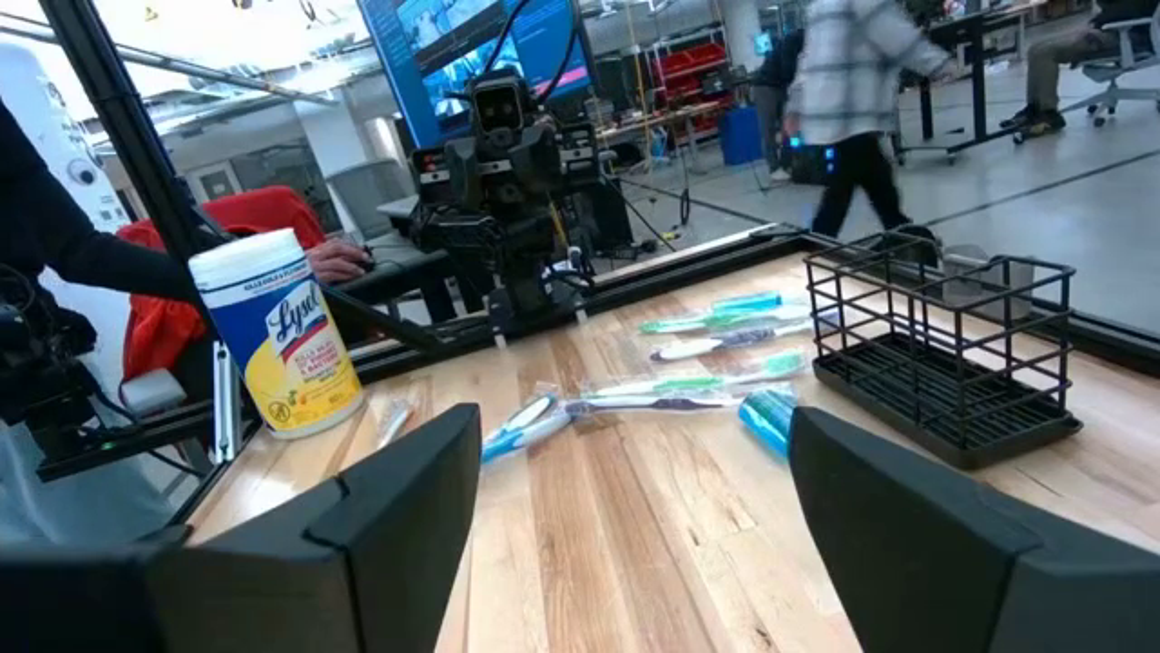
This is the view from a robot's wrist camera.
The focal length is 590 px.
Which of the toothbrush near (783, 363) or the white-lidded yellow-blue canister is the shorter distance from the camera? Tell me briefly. The toothbrush sits closer.
